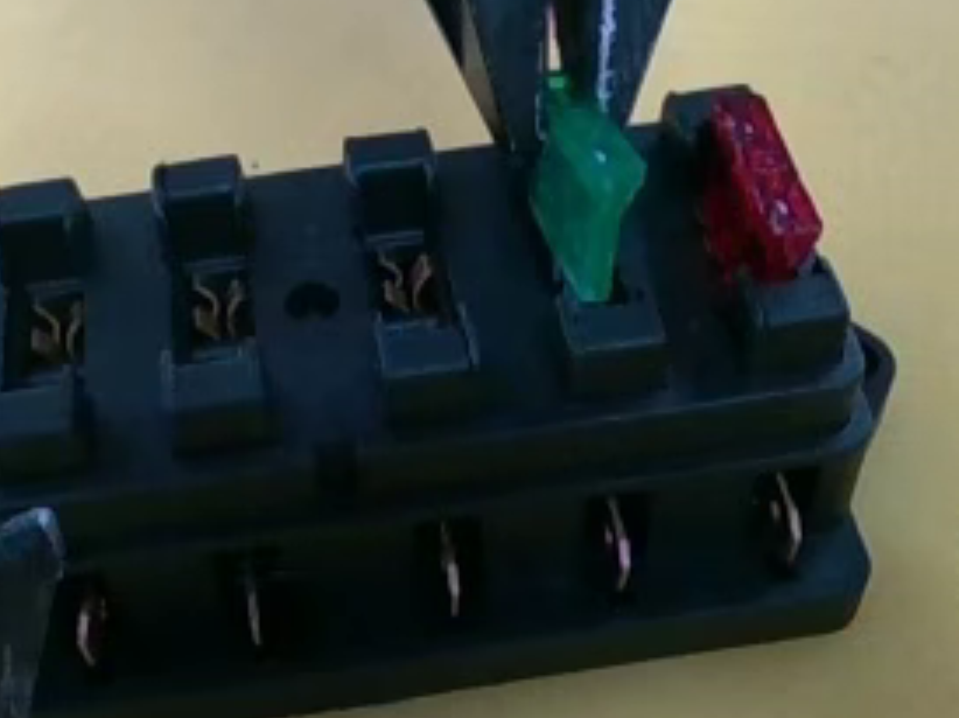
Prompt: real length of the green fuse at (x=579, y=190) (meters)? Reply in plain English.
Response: In the real world, the longest dimension of the green fuse at (x=579, y=190) is about 0.016 meters.

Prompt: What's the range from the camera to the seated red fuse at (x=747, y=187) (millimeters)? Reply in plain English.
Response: From the viewpoint of this photo, the seated red fuse at (x=747, y=187) is 113 millimeters away.

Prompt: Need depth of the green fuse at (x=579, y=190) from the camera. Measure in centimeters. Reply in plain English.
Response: Relative to the camera, the green fuse at (x=579, y=190) sits at a depth of 10.8 centimeters.

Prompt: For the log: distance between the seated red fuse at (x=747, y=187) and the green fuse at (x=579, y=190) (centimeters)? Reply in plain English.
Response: The green fuse at (x=579, y=190) lies at a distance from the seated red fuse at (x=747, y=187) of about 1.5 centimeters.

